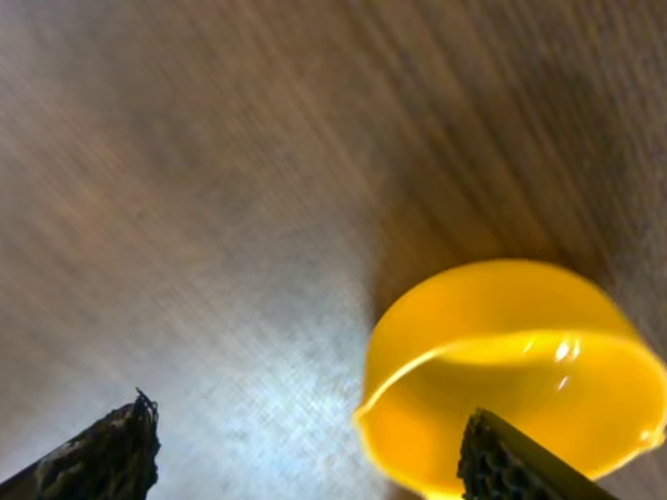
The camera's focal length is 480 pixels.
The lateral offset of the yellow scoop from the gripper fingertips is 4.3 centimetres to the right.
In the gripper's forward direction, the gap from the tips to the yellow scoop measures 3.6 centimetres.
